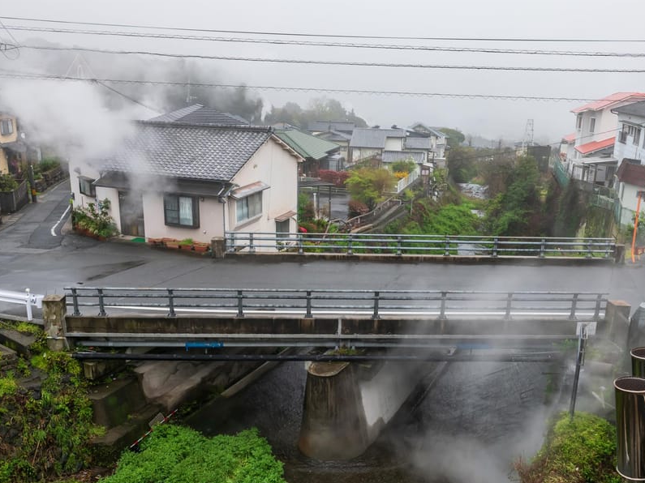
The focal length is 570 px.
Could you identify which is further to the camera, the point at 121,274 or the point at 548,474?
the point at 121,274

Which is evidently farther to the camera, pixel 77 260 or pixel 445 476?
pixel 77 260

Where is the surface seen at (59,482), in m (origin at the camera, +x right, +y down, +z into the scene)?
(-5.66, 5.20, 12.43)

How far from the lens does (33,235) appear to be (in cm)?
2639

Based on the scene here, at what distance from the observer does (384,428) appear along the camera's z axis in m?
16.1

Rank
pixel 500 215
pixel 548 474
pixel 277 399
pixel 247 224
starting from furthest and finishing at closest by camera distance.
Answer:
pixel 500 215, pixel 247 224, pixel 277 399, pixel 548 474

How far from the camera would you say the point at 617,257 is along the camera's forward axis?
19098 millimetres

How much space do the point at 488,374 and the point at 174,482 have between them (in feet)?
35.4

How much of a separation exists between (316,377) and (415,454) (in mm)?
3488

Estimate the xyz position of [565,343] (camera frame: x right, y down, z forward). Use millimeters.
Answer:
(5878, 2467, 13477)

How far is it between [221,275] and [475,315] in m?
7.97

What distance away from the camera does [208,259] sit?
64.3 feet

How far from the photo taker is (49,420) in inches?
515

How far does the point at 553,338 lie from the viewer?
13404mm

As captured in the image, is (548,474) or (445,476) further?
(445,476)

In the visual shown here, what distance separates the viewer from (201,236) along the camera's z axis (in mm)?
21786

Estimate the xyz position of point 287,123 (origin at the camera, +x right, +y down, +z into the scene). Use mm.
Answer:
(-4605, -15677, 75401)

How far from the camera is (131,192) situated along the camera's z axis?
22723 mm

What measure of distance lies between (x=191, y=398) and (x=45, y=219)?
19.6 meters

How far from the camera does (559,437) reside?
37.9ft

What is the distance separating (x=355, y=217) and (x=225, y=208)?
17.6 meters

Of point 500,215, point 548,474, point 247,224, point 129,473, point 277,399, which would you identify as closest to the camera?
point 548,474

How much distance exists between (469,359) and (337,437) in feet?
13.2
